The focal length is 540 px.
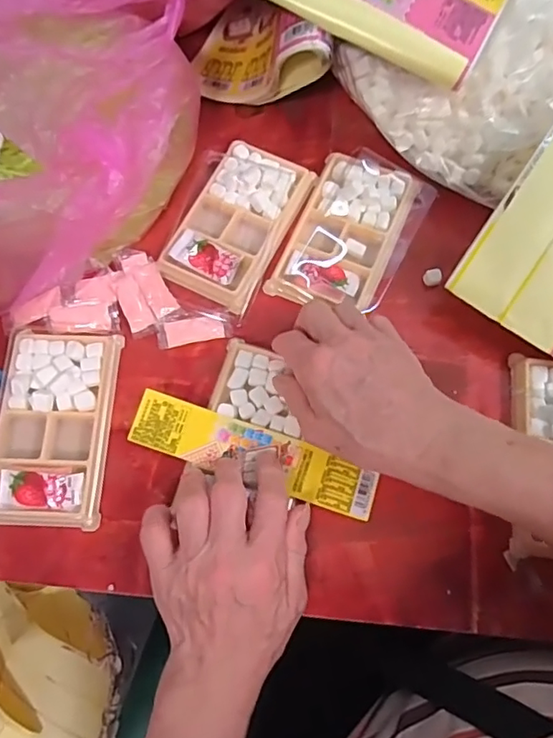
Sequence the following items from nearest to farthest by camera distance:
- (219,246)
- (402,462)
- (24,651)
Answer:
(402,462) < (219,246) < (24,651)

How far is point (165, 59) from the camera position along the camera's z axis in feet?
1.197

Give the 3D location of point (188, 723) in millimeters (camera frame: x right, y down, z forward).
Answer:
(-48, 194, 295)

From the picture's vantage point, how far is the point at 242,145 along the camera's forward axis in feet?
1.455

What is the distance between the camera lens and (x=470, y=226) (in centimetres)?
41.7

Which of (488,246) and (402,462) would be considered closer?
(402,462)

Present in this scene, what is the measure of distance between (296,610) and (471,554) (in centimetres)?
12.4

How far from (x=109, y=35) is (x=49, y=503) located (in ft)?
1.112

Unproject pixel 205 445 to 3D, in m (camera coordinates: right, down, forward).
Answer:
(-0.049, 0.052, 0.369)

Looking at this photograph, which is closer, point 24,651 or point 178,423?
point 178,423

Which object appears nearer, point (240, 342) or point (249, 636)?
point (249, 636)

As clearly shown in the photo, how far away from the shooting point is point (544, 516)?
0.276 metres

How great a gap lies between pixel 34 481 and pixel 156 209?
0.726 feet

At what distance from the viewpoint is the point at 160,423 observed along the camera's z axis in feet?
1.213

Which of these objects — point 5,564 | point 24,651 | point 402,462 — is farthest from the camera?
point 24,651

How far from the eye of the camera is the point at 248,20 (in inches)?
19.32

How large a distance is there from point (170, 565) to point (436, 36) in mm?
387

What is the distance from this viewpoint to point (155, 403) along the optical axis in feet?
1.216

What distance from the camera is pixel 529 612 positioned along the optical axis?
0.341 m

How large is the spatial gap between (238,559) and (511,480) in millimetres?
152

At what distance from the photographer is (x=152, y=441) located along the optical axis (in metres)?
0.367

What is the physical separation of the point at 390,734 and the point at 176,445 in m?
0.227

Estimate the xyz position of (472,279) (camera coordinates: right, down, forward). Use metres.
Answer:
(0.136, -0.062, 0.374)
